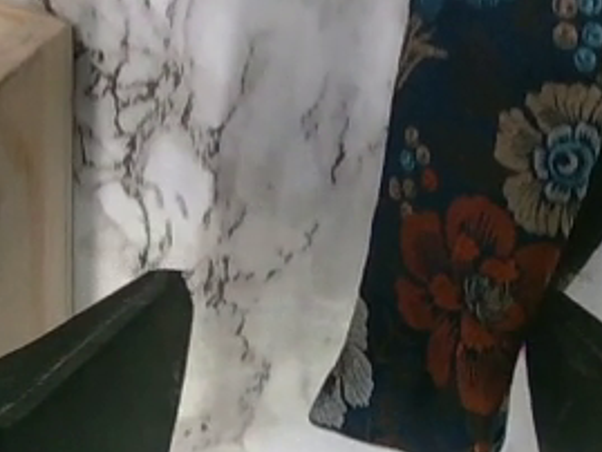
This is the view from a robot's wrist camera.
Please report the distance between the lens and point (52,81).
around 150 millimeters
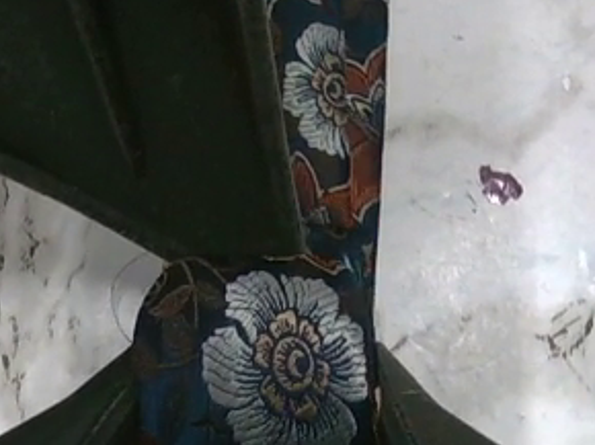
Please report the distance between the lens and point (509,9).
around 180 millimeters
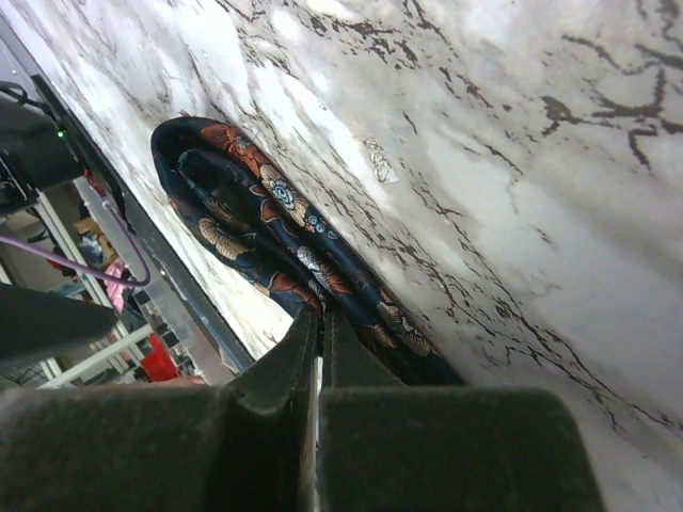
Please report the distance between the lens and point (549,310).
around 80 millimeters
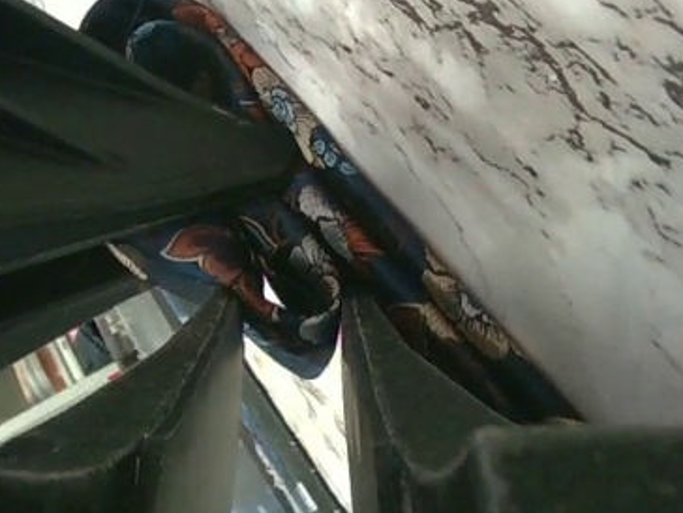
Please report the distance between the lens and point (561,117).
around 86 millimeters
